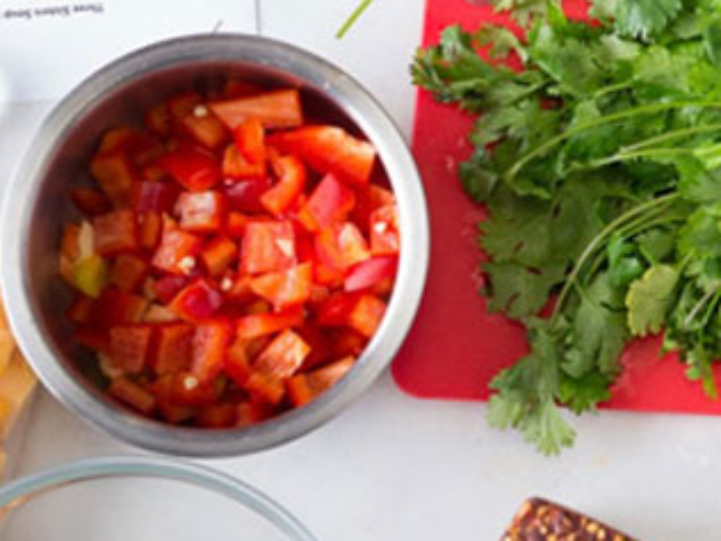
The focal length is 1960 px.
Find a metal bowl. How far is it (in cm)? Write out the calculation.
Pixel: (69, 167)
Opposite edges: (14, 327), (379, 108)
Size in the image = sqrt((379 - 14)^2 + (327 - 108)^2) = 426 px
Actual size: about 14.9 cm
Distance from the camera = focal length * actual size / size in the image = 1960 * 14.9 / 426 = 68.6 cm
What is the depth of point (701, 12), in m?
0.670
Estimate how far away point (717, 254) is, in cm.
67.2
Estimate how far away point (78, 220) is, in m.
0.715
